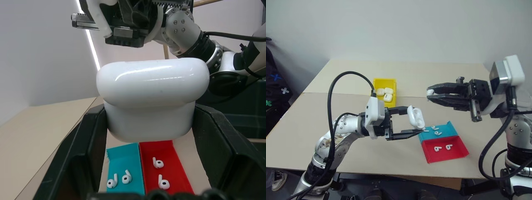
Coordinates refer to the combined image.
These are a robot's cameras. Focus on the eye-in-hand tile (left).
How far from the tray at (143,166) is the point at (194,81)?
237 millimeters
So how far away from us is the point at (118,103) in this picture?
77 millimeters
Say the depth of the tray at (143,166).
275 millimeters
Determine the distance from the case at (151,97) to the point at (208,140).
33 millimeters
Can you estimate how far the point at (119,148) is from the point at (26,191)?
200 millimeters
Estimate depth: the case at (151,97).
74 millimeters
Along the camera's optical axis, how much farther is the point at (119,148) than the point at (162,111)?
244 millimeters
